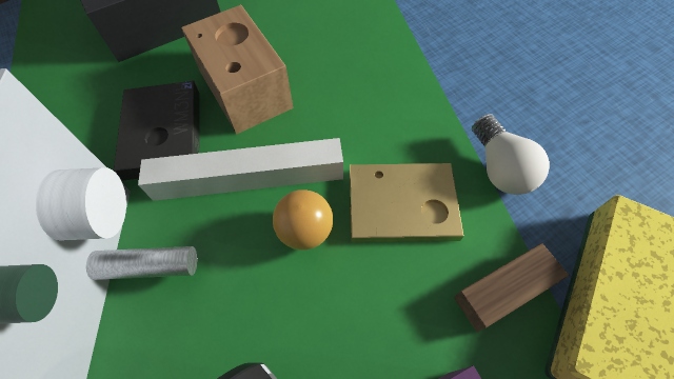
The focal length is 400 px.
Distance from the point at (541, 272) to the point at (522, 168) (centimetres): 5.9 cm
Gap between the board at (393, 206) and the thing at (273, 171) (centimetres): 0.4 cm
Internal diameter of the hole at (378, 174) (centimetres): 0.6 cm
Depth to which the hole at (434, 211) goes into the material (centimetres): 0.4 cm
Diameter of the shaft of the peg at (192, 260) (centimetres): 1.6 cm
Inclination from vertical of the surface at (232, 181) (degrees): 0°
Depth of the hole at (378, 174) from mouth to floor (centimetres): 0.4 cm
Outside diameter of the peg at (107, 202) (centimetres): 3.5 cm
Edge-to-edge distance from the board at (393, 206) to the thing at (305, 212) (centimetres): 1.3 cm
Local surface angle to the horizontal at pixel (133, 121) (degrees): 0°
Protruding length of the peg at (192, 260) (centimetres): 5.4 cm
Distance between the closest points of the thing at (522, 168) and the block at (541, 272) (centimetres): 3.2 cm
